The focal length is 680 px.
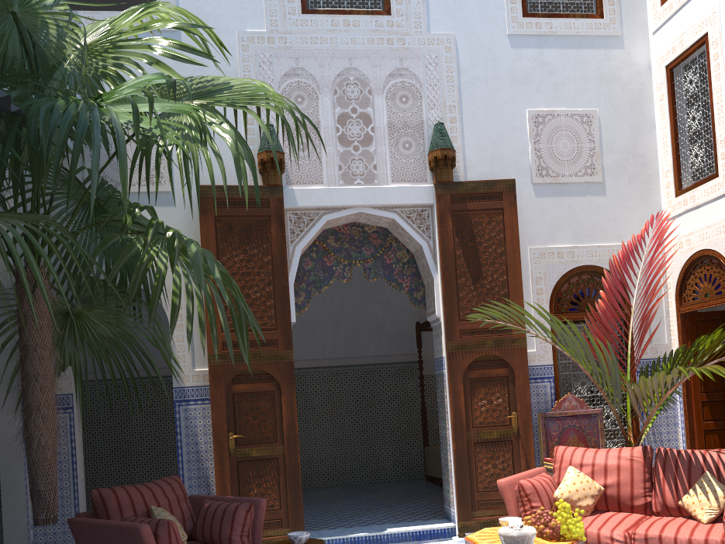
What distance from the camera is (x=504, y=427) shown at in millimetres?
4709

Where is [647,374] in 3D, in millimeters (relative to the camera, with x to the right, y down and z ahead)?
(1779, 638, 4230)

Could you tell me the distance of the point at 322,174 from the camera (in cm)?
494

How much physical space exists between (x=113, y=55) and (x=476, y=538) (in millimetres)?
2891

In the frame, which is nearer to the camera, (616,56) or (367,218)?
(367,218)

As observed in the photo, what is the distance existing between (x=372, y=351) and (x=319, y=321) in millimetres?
685

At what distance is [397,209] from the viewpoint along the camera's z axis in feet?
16.4

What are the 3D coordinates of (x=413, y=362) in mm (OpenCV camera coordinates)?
(578, 1019, 7609)

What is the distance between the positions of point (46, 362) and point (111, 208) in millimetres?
1142

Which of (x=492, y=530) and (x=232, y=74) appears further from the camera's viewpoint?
(x=232, y=74)

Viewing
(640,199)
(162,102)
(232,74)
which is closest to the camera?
(162,102)

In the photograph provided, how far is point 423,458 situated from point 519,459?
9.44ft

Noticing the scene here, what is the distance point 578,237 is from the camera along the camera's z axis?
17.0ft

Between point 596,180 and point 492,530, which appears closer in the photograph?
point 492,530

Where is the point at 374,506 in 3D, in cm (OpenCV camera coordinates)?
(11, 203, 568)

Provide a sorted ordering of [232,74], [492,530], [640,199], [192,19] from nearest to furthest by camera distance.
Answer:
[492,530] < [192,19] < [232,74] < [640,199]

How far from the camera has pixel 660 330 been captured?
5138mm

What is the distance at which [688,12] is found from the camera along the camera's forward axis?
5108mm

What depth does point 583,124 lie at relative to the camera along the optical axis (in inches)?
210

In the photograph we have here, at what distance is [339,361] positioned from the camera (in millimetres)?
7482

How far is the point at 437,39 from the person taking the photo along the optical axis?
527 centimetres

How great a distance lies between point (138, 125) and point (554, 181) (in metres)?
3.40

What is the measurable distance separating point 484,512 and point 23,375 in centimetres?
308
